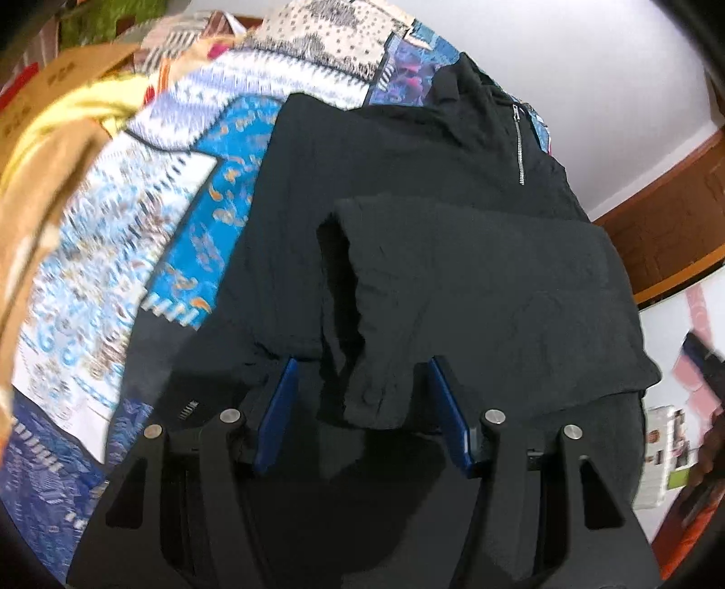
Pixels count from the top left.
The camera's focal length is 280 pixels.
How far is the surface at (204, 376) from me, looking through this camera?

5.3 in or so.

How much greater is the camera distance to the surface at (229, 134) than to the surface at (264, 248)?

Approximately 1.5 in.

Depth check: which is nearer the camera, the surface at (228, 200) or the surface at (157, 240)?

The surface at (157, 240) is the nearer one.

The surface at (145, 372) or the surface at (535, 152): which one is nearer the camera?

The surface at (145, 372) is the nearer one.

